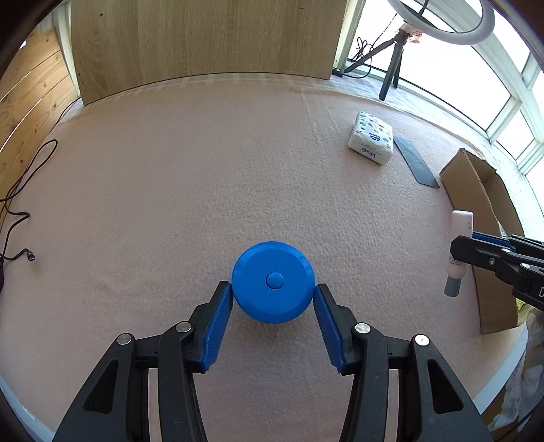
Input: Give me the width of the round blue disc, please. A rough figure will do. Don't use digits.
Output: Forty-nine millimetres.
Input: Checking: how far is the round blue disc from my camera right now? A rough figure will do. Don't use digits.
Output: One hundred seventeen millimetres.
